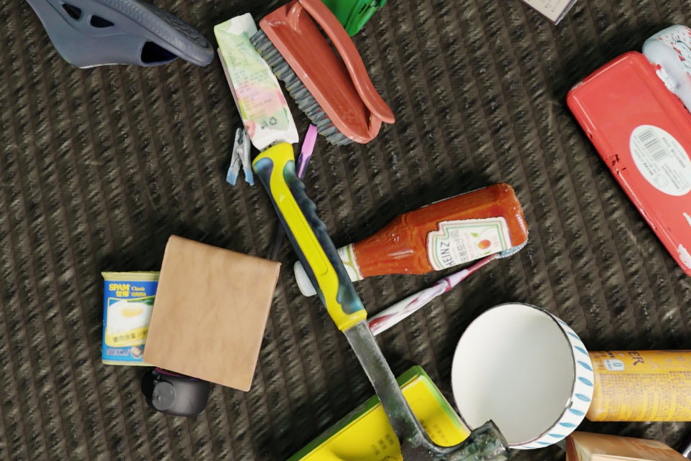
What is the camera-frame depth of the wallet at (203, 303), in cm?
56.8
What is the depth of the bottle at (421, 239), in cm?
59.1
